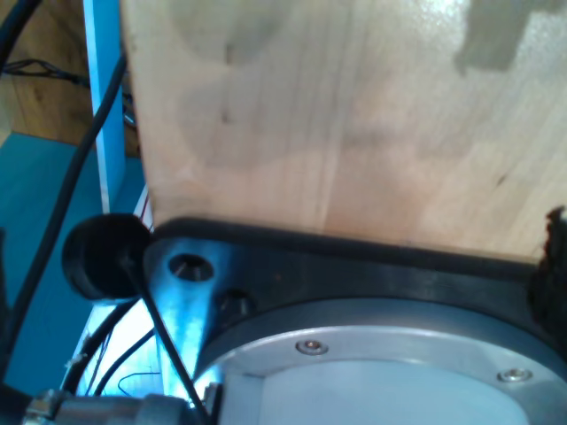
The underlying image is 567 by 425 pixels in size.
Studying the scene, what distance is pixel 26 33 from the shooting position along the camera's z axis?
1.10m

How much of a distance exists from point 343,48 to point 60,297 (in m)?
1.22

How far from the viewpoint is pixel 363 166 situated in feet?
0.36

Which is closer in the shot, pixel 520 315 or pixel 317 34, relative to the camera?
pixel 317 34

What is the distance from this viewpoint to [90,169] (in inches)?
51.87

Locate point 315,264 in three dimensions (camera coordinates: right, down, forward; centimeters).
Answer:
(0.8, 1.2, 12.8)

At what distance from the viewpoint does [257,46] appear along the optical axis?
0.09 m

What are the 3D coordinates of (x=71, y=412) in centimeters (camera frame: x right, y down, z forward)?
(-5.8, 5.4, 14.9)

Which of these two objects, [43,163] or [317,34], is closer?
[317,34]

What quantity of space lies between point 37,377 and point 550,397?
1.14m

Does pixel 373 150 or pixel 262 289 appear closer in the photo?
pixel 373 150

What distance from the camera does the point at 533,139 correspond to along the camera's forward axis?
102 mm

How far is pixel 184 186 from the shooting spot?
0.12m

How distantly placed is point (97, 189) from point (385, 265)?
4.096 feet

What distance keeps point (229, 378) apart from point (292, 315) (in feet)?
0.10

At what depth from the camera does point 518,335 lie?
0.449 ft

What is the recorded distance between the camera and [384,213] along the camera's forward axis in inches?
4.73
